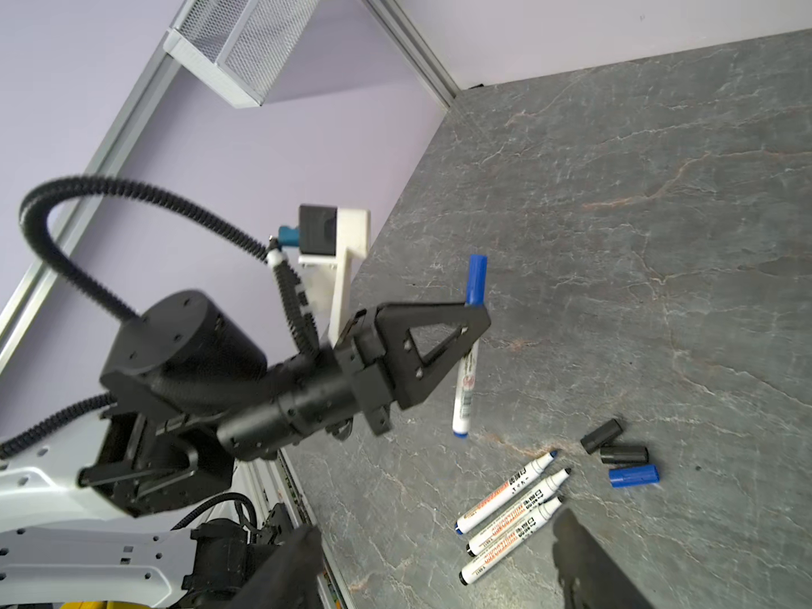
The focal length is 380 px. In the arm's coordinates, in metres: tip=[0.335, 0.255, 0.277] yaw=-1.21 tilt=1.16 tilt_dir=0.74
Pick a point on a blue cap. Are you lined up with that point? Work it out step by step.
Blue cap: pixel (634, 476)
Spot straight below the gripper: (678, 564)
Offset right in the image ≈ -0.011 m
Offset up in the image ≈ 0.056 m
Image right, in the arm's axes = (cos(yaw), sin(yaw)) = (cos(-1.21), sin(-1.21)) = (0.353, -0.936)
Image up, in the arm's axes = (-sin(yaw), cos(yaw)) = (0.936, 0.353)
Move = offset right × image right + offset up × image up = -0.011 × (0.353, -0.936) + 0.056 × (0.936, 0.353) = (0.049, 0.030) m
Goal = tip + move = (0.335, 0.255) + (0.049, 0.030) = (0.384, 0.285) m
Distance to move = √(0.049² + 0.030²) = 0.057 m
Lined up (within 0.02 m)? 0.057 ≥ 0.02, so no
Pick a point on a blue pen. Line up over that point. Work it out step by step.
Blue pen: pixel (475, 282)
Spot straight below the gripper: (678, 564)
Offset right in the image ≈ -0.051 m
Offset up in the image ≈ 0.166 m
Image right, in the arm's axes = (cos(yaw), sin(yaw)) = (cos(-1.21), sin(-1.21)) = (0.353, -0.936)
Image up, in the arm's axes = (-sin(yaw), cos(yaw)) = (0.936, 0.353)
Move = offset right × image right + offset up × image up = -0.051 × (0.353, -0.936) + 0.166 × (0.936, 0.353) = (0.137, 0.106) m
Goal = tip + move = (0.335, 0.255) + (0.137, 0.106) = (0.472, 0.361) m
Distance to move = √(0.137² + 0.106²) = 0.173 m
Lined up before moving (within 0.02 m)? 0.173 ≥ 0.02, so no
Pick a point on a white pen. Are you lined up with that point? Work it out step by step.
White pen: pixel (525, 528)
Spot straight below the gripper: (678, 564)
Offset right in the image ≈ -0.110 m
Offset up in the image ≈ 0.028 m
Image right, in the arm's axes = (cos(yaw), sin(yaw)) = (cos(-1.21), sin(-1.21)) = (0.353, -0.936)
Image up, in the arm's axes = (-sin(yaw), cos(yaw)) = (0.936, 0.353)
Move = offset right × image right + offset up × image up = -0.110 × (0.353, -0.936) + 0.028 × (0.936, 0.353) = (-0.013, 0.113) m
Goal = tip + move = (0.335, 0.255) + (-0.013, 0.113) = (0.322, 0.368) m
Distance to move = √((-0.013)² + 0.113²) = 0.114 m
Lined up (within 0.02 m)? 0.114 ≥ 0.02, so no
